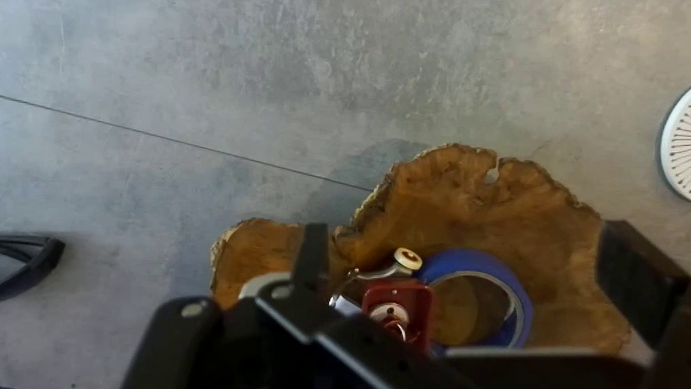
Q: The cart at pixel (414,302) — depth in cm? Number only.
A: 34.8
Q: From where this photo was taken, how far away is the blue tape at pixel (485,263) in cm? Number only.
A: 34.9
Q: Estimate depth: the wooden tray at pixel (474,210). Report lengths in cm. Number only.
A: 34.2
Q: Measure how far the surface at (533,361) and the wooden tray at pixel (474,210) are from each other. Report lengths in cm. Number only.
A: 25.6
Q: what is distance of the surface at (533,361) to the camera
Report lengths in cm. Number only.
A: 9.3
